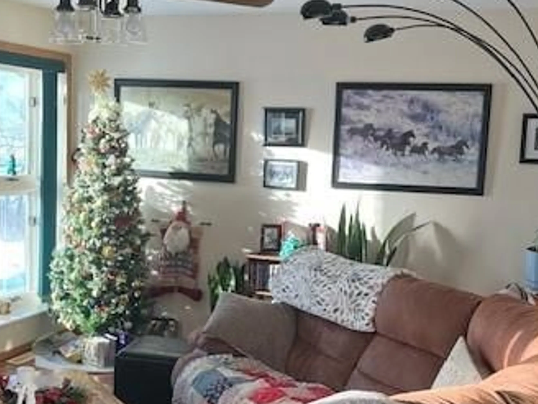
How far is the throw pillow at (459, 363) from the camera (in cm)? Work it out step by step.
Edge pixels: (463, 337), (431, 389)
Physical size ~ 24.6 cm
Size in the image = sqrt((463 - 431)**2 + (389 - 337)**2) = 61 px
Focal length ~ 750 px
Depth = focal length * physical size / size in the image = 750 * 24.6 / 61 = 302.5 cm
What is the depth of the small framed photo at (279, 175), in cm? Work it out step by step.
Edge pixels: (262, 175), (300, 175)
Physical size ~ 27.2 cm
Size in the image = 300 - 262 = 38 px
Depth = focal length * physical size / size in the image = 750 * 27.2 / 38 = 536.8 cm
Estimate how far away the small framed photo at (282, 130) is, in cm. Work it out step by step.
Edge pixels: (263, 127), (306, 127)
Physical size ~ 30.1 cm
Size in the image = 306 - 263 = 43 px
Depth = focal length * physical size / size in the image = 750 * 30.1 / 43 = 525.0 cm
